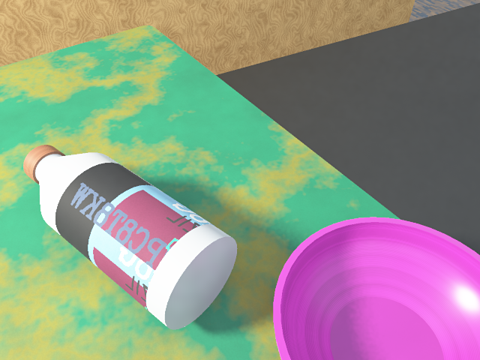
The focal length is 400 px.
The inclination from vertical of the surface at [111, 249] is 38 degrees.
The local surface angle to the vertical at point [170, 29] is 0 degrees.
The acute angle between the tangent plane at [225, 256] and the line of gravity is 0 degrees.
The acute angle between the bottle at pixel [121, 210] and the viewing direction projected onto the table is 51 degrees.
